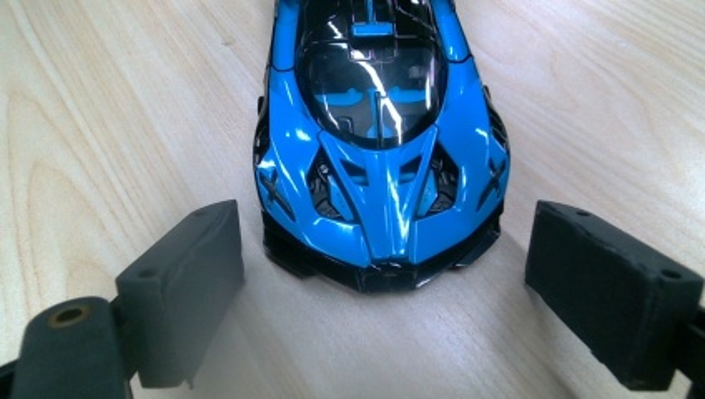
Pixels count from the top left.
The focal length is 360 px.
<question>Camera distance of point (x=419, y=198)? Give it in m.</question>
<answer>0.092 meters.</answer>
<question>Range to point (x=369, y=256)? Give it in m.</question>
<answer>0.089 meters.</answer>
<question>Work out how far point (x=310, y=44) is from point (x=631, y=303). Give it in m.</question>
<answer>0.100 meters.</answer>
